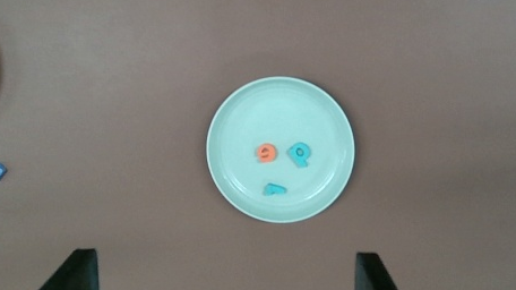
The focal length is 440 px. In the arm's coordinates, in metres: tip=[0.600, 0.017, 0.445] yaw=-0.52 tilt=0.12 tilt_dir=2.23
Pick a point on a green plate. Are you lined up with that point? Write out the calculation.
Green plate: pixel (234, 134)
Where the gripper would land: (284, 122)
Gap right in the picture ≈ -0.069 m
Gap up in the picture ≈ -0.016 m
Picture right, in the arm's axes = (cos(yaw), sin(yaw)) = (cos(-0.52), sin(-0.52)) = (0.868, -0.497)
Picture up, in the arm's axes = (-sin(yaw), cos(yaw)) = (0.497, 0.868)
Move = gap right × picture right + gap up × picture up = -0.069 × (0.868, -0.497) + (-0.016) × (0.497, 0.868) = (-0.068, 0.020) m
New position = tip + move = (0.600, 0.017) + (-0.068, 0.020) = (0.532, 0.037) m
Length of the move = √((-0.068)² + 0.020²) = 0.071 m
Lined up (within 0.02 m)? 0.071 ≥ 0.02, so no
